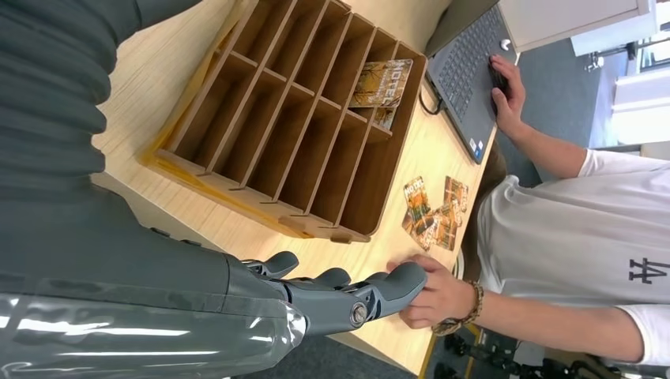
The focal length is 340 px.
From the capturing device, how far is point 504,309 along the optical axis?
1.914 feet

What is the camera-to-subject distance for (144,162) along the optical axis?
0.336 metres

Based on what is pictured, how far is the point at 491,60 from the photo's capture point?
0.767 metres

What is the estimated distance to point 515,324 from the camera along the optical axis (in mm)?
584

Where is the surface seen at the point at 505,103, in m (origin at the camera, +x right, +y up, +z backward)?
(0.389, 0.205, -0.767)

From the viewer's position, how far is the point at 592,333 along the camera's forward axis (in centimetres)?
58.6

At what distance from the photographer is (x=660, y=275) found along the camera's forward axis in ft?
2.150

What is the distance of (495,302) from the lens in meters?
0.584

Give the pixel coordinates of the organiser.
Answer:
[293, 134]

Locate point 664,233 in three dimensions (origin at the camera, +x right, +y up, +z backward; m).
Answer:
(0.661, -0.079, -0.675)

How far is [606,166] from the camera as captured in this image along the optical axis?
82.7 centimetres
